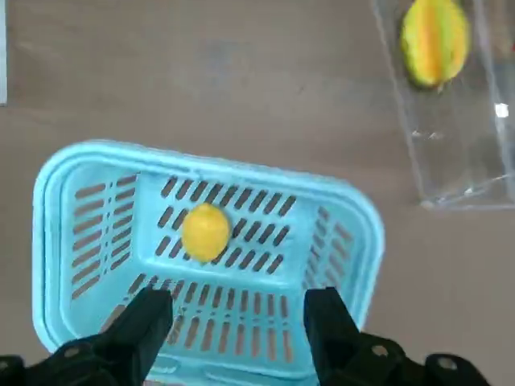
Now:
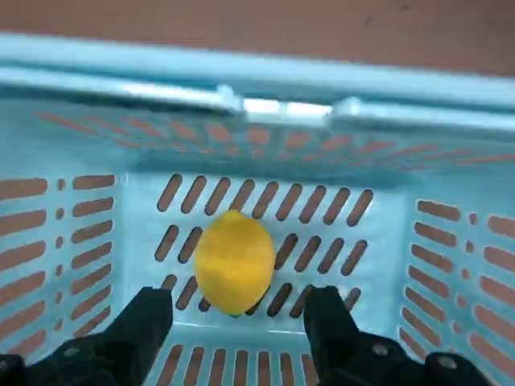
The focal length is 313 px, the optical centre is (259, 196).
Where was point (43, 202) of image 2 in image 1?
[103, 195]
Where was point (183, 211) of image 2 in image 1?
[176, 198]
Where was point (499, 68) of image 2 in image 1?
[381, 127]
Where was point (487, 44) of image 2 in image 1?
[375, 111]
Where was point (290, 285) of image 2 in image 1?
[240, 249]
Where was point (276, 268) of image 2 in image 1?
[232, 237]
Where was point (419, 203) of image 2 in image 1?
[319, 207]
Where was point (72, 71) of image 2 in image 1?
[133, 161]
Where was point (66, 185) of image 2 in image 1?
[113, 184]
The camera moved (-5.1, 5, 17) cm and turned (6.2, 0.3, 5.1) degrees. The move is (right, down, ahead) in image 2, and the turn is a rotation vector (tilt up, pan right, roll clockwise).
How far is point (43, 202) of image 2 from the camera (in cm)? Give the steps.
Same point in image 1: (103, 195)
Lens distortion: small
Corrected for the turn = (103, 195) rotated by (-6.2, -0.3, -5.1) degrees = (102, 243)
Parallax in x = 102 - 43 = 59 px
Pixels from centre = 102 - 259 = -157 px
Depth = (focal length · move right - pixels from centre · move ahead) / parallax = (313 · (-5.1) - (-157) · 17) / 59 = (-1596.3 - (-2669)) / 59 = 1072.7 / 59 = 18.2 cm
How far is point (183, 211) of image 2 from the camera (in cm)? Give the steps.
Same point in image 1: (176, 198)
Lens distortion: small
Corrected for the turn = (176, 198) rotated by (-6.2, -0.3, -5.1) degrees = (176, 240)
Parallax in y = 240 - 211 = 29 px
Pixels from centre = 240 - 196 = 44 px
Depth = (focal length · move down - pixels from centre · move ahead) / parallax = (313 · 5 - 44 · 17) / 29 = (1565 - 748) / 29 = 817 / 29 = 28.2 cm
